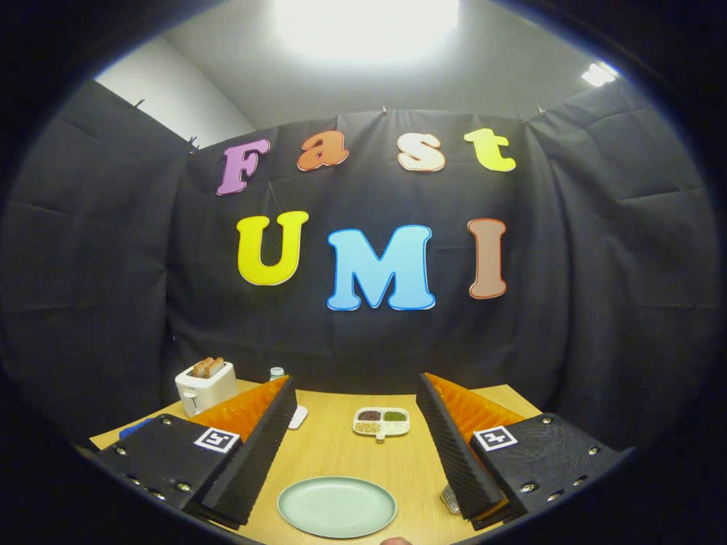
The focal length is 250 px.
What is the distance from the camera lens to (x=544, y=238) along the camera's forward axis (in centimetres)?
75.2

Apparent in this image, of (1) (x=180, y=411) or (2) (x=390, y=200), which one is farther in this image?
(2) (x=390, y=200)

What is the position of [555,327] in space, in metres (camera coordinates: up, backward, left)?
(-0.227, -0.713, -0.734)

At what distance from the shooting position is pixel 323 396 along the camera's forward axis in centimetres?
73.3

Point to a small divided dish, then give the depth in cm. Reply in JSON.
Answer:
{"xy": [382, 422], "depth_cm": 54.7}

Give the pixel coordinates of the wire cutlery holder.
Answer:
(450, 499)

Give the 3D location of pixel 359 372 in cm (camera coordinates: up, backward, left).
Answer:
(-38.2, -77.1, 1.2)

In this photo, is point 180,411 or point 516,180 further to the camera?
point 516,180

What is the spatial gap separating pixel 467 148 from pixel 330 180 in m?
0.567

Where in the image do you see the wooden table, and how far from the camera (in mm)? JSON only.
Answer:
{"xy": [332, 446], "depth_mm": 437}

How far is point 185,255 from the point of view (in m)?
0.911

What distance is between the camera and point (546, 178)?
2.519 ft

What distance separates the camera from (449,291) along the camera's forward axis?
2.522 ft

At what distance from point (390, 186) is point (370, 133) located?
30.6cm

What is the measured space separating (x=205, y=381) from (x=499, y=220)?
1065 mm

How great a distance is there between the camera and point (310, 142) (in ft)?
2.898

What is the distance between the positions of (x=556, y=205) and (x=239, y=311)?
1.359 metres

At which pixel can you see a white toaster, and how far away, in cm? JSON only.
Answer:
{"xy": [206, 385], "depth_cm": 45.4}

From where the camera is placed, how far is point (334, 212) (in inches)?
33.06

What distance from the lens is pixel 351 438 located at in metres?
0.478
